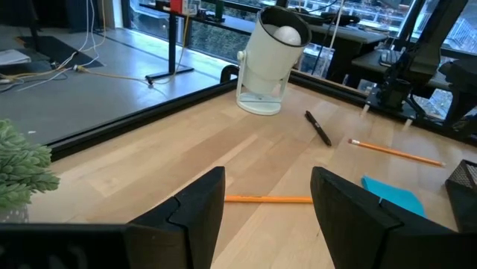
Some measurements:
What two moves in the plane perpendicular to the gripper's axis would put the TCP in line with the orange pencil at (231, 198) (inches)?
It's 0.9 inches left and 4.7 inches down in the gripper's frame.

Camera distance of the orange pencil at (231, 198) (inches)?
Depth: 11.8 inches.

